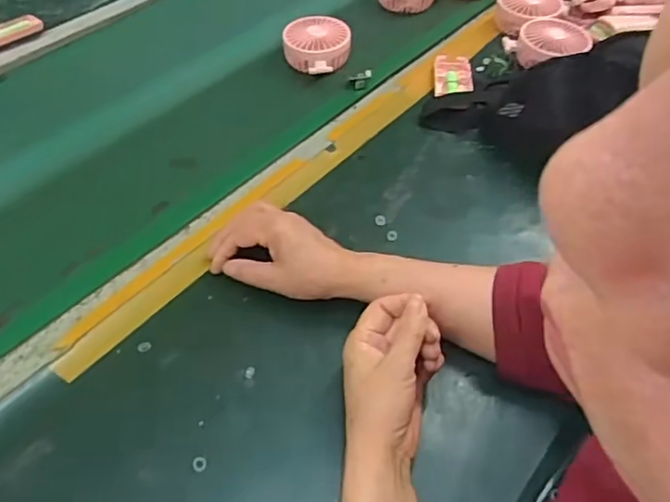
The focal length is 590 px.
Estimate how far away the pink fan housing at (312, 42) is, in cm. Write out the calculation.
Opposite edges: (281, 45), (351, 45)
True size ≈ 9.3 cm
Size in the image = 351 - 281 = 70 px
Depth = focal length * true size / size in the image = 590 * 9.3 / 70 = 78.4 cm
